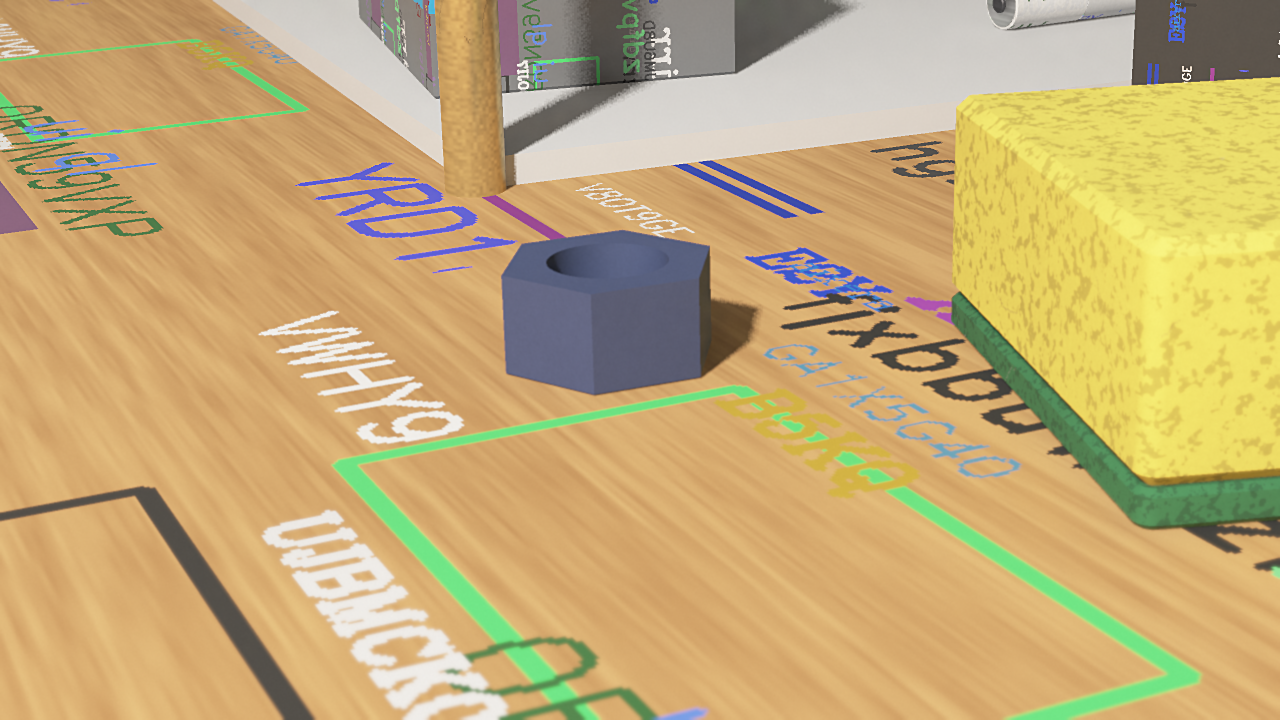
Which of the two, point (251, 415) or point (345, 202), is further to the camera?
point (345, 202)

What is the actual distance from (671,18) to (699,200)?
0.308ft

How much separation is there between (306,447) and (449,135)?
0.483ft

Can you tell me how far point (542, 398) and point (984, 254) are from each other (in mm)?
75

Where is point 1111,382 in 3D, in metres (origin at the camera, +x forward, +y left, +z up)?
(0.292, -0.064, -0.003)

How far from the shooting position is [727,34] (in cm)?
53.7

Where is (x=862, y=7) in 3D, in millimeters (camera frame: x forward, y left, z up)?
(627, -65, 103)

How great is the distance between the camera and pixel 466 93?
45.3 centimetres

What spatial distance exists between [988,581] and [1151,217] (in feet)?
0.17

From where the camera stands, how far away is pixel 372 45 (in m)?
0.59

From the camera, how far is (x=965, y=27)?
593mm

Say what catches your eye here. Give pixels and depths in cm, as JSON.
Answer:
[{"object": "nut", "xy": [609, 314], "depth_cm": 33.8}]

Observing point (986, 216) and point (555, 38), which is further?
point (555, 38)

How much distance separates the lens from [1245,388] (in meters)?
0.28

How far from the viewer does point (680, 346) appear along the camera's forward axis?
345 mm

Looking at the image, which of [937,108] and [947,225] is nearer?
[947,225]

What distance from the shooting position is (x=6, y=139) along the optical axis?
20.61 inches

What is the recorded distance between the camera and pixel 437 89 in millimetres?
521
